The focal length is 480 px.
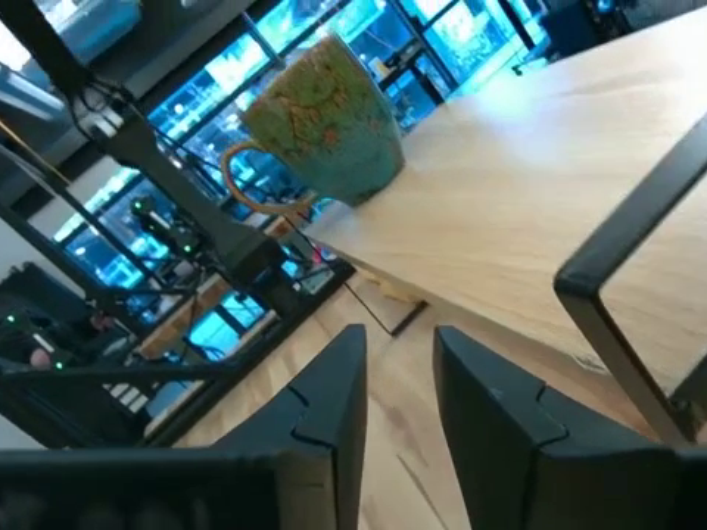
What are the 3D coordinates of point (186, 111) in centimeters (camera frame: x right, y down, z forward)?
(-169.7, -156.7, 488.9)

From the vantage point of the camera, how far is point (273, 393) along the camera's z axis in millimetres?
628

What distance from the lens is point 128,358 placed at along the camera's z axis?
5.942 ft

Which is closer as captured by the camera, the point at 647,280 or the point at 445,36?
the point at 647,280

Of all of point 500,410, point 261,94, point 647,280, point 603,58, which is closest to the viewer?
point 500,410

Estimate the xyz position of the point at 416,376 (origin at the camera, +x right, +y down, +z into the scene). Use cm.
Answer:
(5.9, 10.4, 44.5)

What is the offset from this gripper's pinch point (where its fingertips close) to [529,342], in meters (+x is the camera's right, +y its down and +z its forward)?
(0.039, 0.004, 0.030)

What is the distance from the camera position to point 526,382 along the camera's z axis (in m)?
0.08

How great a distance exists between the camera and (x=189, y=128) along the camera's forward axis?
16.166 feet

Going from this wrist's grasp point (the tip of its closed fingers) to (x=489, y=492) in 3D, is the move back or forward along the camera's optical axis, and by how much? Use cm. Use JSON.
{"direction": "back", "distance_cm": 3.5}

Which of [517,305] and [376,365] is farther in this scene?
[376,365]

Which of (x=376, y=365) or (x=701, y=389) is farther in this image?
(x=376, y=365)

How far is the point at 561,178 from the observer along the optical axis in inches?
7.55

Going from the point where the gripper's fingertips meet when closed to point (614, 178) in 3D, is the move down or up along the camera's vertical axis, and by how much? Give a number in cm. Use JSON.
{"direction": "up", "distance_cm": 4.9}

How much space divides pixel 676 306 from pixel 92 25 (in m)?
5.19

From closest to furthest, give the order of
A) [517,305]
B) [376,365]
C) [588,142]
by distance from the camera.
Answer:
[517,305] < [588,142] < [376,365]

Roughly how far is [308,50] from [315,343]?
41.2 centimetres

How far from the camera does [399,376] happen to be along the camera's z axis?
46.2 cm

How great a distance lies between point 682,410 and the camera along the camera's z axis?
92 millimetres

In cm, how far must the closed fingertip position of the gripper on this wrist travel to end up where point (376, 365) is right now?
40.7

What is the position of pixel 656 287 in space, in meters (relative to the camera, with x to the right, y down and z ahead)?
(0.075, 0.006, 0.116)

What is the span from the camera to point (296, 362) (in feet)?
2.13

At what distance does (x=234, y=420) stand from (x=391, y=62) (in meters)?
4.85

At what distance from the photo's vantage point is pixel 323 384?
2.94 inches

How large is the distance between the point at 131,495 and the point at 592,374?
0.11m

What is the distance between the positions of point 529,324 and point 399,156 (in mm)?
271

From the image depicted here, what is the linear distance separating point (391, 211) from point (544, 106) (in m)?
0.11
